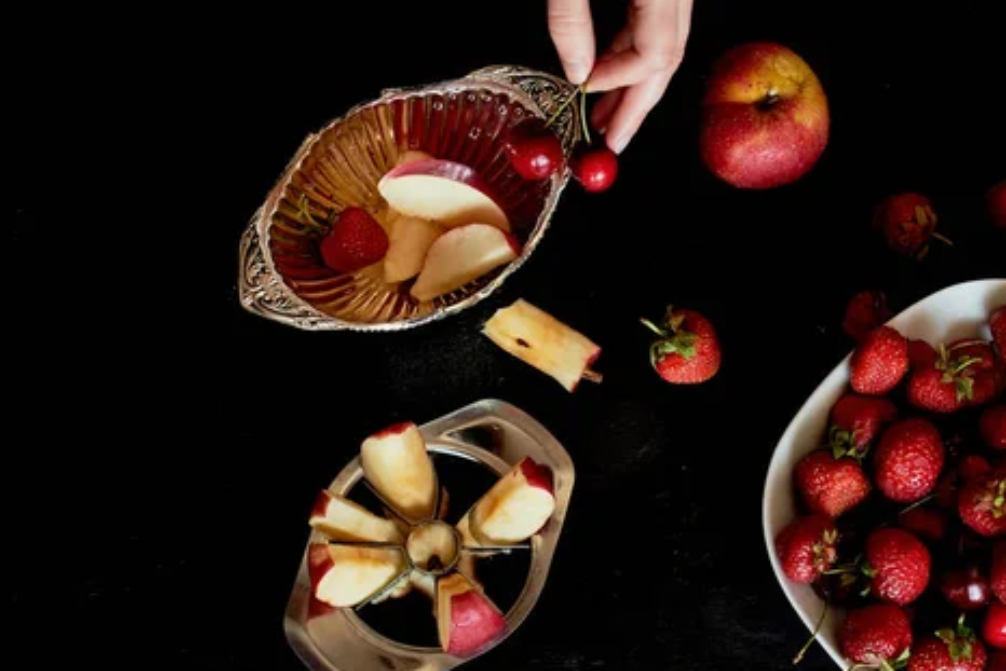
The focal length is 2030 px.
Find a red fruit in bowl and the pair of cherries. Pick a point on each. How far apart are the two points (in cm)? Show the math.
Red fruit in bowl: at (907, 460), depth: about 94.7 cm
Pair of cherries: at (549, 154), depth: about 95.7 cm
Difference in the image plane: about 22.1 cm
Depth difference = 95.7 - 94.7 = 1.0 cm
Total distance = sqrt(difference in the image plane^2 + depth difference^2) = sqrt(22.1^2 + 1.0^2) = 22.1 cm
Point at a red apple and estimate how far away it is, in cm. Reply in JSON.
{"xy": [763, 117], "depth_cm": 99.1}
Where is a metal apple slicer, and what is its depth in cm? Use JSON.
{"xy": [428, 549], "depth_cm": 96.2}
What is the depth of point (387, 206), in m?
0.985
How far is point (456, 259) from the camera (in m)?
0.959
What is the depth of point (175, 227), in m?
1.007
